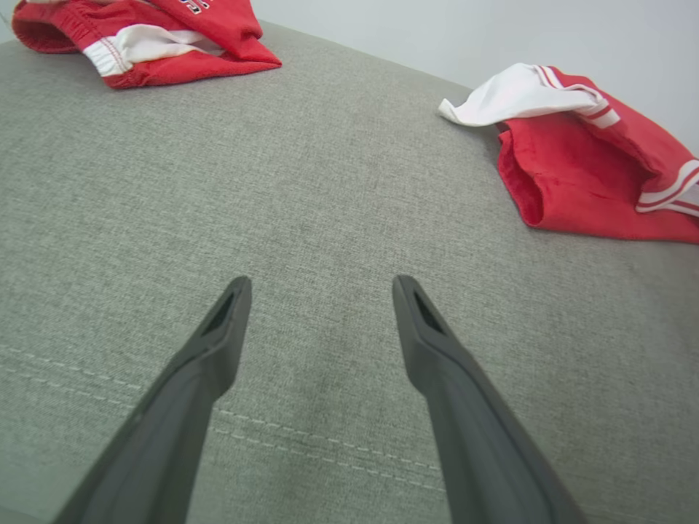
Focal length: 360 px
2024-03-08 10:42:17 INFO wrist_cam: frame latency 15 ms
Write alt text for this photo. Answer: Two dark gripper fingers reach over a grey fabric surface with folded clothing near its far edge.
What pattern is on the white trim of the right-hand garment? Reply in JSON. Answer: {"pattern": "stripes"}
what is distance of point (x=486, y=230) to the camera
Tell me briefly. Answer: Approximately 0.214 m.
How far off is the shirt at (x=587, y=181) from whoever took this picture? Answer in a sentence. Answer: The camera is 0.252 m from the shirt at (x=587, y=181).
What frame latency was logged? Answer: The logged frame latency was 15 ms.
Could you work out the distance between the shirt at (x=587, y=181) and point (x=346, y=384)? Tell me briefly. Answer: Straight line: 0.222 m.
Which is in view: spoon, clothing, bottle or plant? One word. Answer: Clothing
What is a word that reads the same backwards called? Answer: It is called a palindrome.
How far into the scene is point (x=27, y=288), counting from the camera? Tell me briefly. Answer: 0.131 m from the camera.
